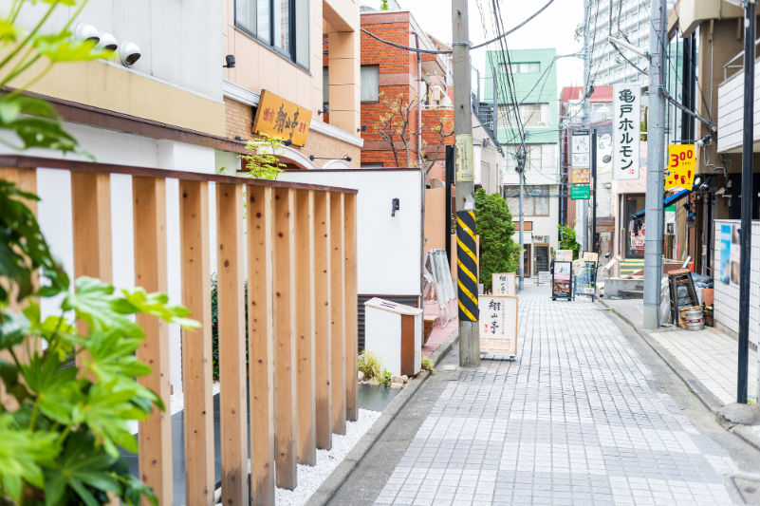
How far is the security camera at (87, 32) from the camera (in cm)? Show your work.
Opposite edges: (75, 29), (99, 35)
True span: about 23.8 cm
Span in pixels = sqrt((99 - 75)^2 + (35 - 29)^2) = 25 px
Focal length: about 650 px
Distance = focal length * true span / span in pixels = 650 * 23.8 / 25 = 618.8 cm
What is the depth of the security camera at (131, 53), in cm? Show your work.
Opposite edges: (129, 41), (129, 66)
True span: about 26.6 cm
Span in pixels = 66 - 41 = 25 px
Distance = focal length * true span / span in pixels = 650 * 26.6 / 25 = 691.6 cm
